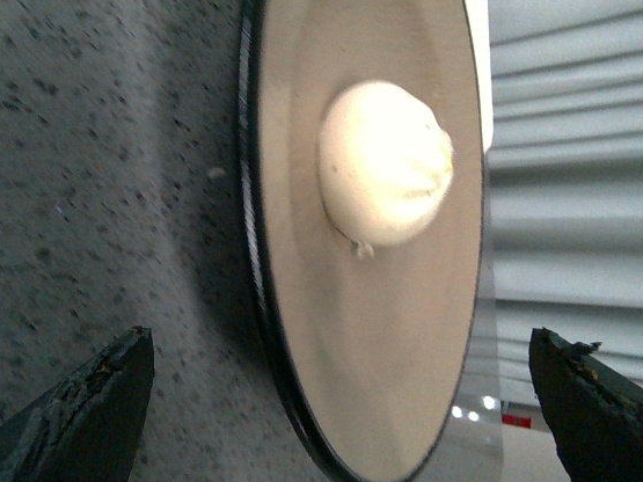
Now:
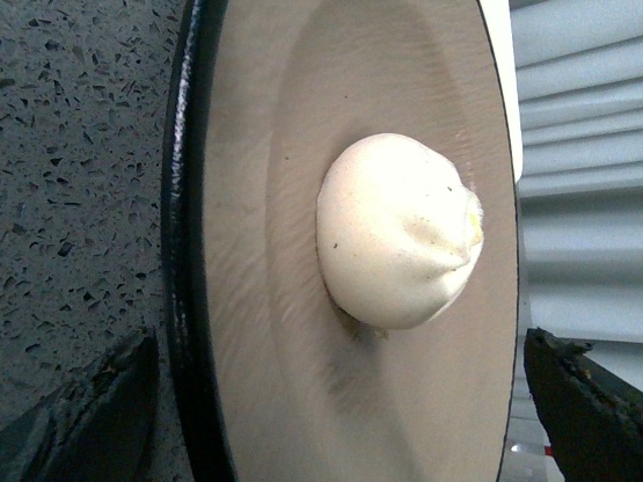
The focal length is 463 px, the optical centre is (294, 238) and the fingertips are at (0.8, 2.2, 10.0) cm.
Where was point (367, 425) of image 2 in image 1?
[354, 326]
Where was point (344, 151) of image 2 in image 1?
[341, 93]
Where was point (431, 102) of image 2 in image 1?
[414, 62]
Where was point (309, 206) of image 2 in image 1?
[313, 138]
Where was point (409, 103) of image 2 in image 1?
[395, 61]
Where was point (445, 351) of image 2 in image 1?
[419, 274]
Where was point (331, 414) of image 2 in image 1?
[325, 312]
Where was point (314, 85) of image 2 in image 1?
[319, 36]
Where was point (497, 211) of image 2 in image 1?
[467, 165]
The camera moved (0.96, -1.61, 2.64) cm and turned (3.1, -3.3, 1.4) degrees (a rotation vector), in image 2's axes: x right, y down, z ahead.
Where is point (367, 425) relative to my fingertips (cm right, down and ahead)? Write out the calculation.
In image 1: (354, 326)
Lens distortion: small
With the camera's turn undone = (354, 326) rotated by (-3.1, 3.3, -1.4) degrees = (385, 351)
Disparity in y = 351 - 425 = -74 px
Pixels from centre = 351 - 238 = 113 px
Depth = (focal length * move down - pixels from centre * move ahead) / disparity = (463 * (-1.61) - 113 * 2.64) / (-74) = (-745.43 - 298.32) / (-74) = -1043.75 / (-74) = 14.1 cm
Right of the camera = (x - centre x) * depth / focal length = (367 - 294) * 14.1 / 463 = 2.2 cm
Down from the camera = (y - centre y) * depth / focal length = (425 - 238) * 14.1 / 463 = 5.7 cm
Offset = (right, down, depth) - fingertips = (2.2, 5.7, 14.1) - (0.8, 2.2, 10.0) = (1.4, 3.5, 4.1) cm
If I closed now, would that point be between the fingertips? no
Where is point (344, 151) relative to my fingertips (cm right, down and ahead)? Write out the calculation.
In image 1: (341, 93)
Lens distortion: small
With the camera's turn undone = (341, 93) rotated by (-3.1, 3.3, -1.4) degrees = (364, 118)
Disparity in y = 118 - 151 = -33 px
Pixels from centre = 118 - 238 = -120 px
Depth = (focal length * move down - pixels from centre * move ahead) / disparity = (463 * (-1.61) - (-120) * 2.64) / (-33) = (-745.43 - (-316.8)) / (-33) = -428.63 / (-33) = 13.0 cm
Right of the camera = (x - centre x) * depth / focal length = (344 - 294) * 13.0 / 463 = 1.4 cm
Down from the camera = (y - centre y) * depth / focal length = (151 - 238) * 13.0 / 463 = -2.4 cm
Offset = (right, down, depth) - fingertips = (1.4, -2.4, 13.0) - (0.8, 2.2, 10.0) = (0.6, -4.6, 3.0) cm
If I closed now, would that point be between the fingertips? no
